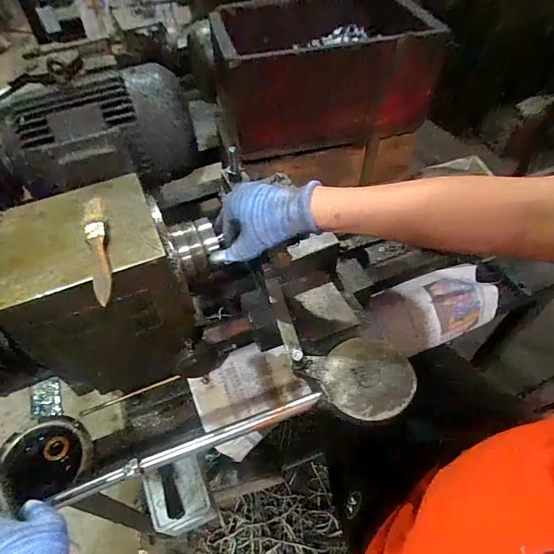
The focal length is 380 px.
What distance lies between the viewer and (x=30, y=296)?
34.3cm

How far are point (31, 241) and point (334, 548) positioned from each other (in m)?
1.091

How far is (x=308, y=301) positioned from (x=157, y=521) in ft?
1.297

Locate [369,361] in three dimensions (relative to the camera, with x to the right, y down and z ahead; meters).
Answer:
(0.105, 0.099, 0.429)

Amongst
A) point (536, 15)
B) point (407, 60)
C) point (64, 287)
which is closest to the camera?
point (64, 287)

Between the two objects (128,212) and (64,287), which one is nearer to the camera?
(64,287)

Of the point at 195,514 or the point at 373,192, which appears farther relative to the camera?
the point at 195,514

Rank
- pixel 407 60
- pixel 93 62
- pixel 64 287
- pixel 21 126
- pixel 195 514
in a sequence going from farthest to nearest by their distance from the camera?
pixel 93 62, pixel 407 60, pixel 21 126, pixel 195 514, pixel 64 287

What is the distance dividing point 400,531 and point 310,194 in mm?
406

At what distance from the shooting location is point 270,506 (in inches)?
41.14

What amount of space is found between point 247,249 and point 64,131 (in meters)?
0.408

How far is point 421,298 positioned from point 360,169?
292 millimetres

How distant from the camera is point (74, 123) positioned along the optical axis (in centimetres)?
62.0

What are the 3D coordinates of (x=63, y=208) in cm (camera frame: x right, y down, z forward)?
(-24.0, -7.4, 42.3)

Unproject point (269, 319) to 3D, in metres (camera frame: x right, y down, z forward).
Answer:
(-0.011, 0.060, 0.501)

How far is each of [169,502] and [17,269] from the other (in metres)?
0.367

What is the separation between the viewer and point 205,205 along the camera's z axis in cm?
96.8

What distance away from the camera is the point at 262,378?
582mm

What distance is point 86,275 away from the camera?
1.168 ft

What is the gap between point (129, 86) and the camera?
0.647 m

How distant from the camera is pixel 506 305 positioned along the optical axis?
28.35 inches

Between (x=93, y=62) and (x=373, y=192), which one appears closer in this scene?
(x=373, y=192)

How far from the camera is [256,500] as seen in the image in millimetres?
1063
